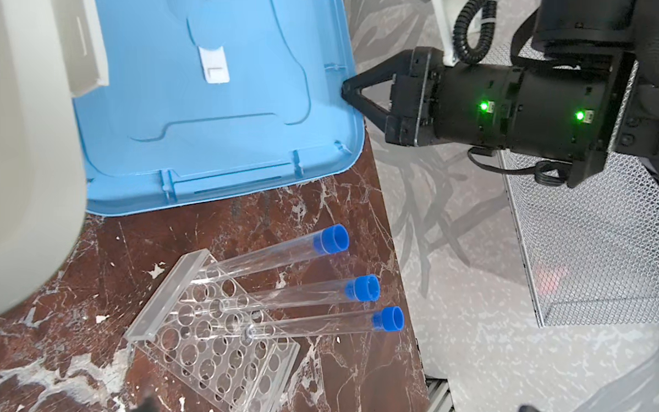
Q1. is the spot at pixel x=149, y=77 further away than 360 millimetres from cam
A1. No.

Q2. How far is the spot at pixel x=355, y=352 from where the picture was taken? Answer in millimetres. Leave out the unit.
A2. 477

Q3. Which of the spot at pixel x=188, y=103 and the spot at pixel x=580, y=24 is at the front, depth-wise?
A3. spot at pixel x=580, y=24

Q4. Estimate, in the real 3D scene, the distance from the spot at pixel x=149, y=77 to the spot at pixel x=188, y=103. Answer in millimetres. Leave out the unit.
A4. 30

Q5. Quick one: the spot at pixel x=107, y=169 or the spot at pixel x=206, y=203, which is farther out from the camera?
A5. spot at pixel x=206, y=203

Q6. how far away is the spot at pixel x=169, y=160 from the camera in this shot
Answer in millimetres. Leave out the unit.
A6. 276

